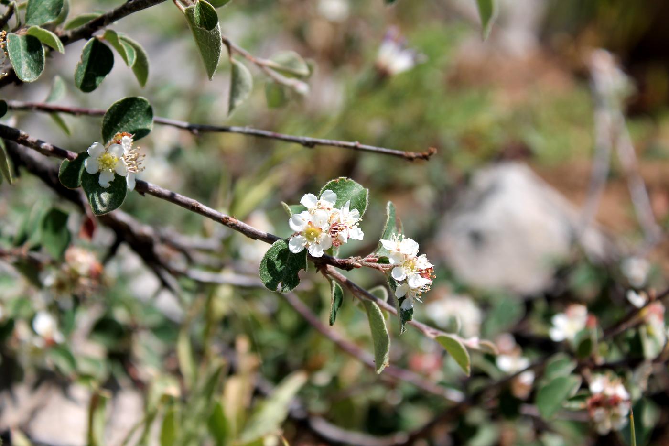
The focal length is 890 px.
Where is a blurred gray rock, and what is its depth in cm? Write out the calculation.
Position in the image: (513, 232)
Endpoints: (441, 228), (610, 241)
Apparent span = sqrt((610 - 441)**2 + (241 - 228)**2) = 169 px
Real span ~ 12.0 cm
Depth = focal length * real span / apparent span = 890 * 12.0 / 169 = 63.2 cm
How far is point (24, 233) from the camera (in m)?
0.336
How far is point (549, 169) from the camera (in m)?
0.866
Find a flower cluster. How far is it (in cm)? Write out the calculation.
Position in the image: (323, 224)
Endpoints: (288, 240), (359, 212)
Apparent span = sqrt((359 - 288)**2 + (240 - 212)**2) = 76 px
Real span ~ 2.1 cm
Depth = focal length * real span / apparent span = 890 * 2.1 / 76 = 24.6 cm
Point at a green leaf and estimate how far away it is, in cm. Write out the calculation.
Position in the image: (206, 41)
Endpoints: (190, 6), (215, 71)
Apparent span = sqrt((215 - 190)**2 + (71 - 6)**2) = 70 px
Real span ~ 1.9 cm
Depth = focal length * real span / apparent span = 890 * 1.9 / 70 = 24.2 cm
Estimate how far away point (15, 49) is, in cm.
24.3
